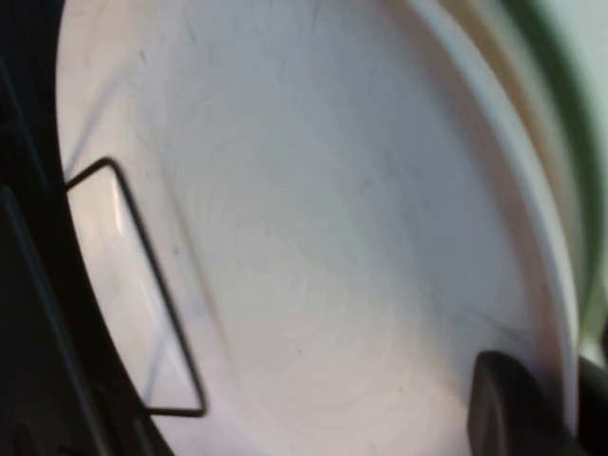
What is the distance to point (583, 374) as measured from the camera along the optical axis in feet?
0.332

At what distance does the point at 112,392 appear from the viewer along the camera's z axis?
0.841 ft

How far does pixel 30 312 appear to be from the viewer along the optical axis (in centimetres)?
24.7

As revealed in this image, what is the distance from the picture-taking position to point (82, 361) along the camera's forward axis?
0.254 meters

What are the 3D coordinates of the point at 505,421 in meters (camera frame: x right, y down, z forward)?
(0.032, 0.028, 0.087)

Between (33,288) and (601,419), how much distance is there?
224mm

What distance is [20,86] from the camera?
0.250 m

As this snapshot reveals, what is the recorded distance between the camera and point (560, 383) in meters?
0.105

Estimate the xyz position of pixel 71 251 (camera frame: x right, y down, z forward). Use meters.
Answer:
(-0.100, 0.007, 0.256)

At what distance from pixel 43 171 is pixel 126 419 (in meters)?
0.115

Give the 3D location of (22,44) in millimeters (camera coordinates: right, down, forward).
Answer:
(-119, -83, 252)

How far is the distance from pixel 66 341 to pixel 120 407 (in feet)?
0.121

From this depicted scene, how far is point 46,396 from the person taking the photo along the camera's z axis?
0.245 meters

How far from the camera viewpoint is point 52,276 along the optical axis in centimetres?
25.2

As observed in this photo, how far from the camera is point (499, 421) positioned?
91 mm

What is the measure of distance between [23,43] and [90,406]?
0.528 feet

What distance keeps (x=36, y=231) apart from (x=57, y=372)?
0.203ft

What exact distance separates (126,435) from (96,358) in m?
0.037
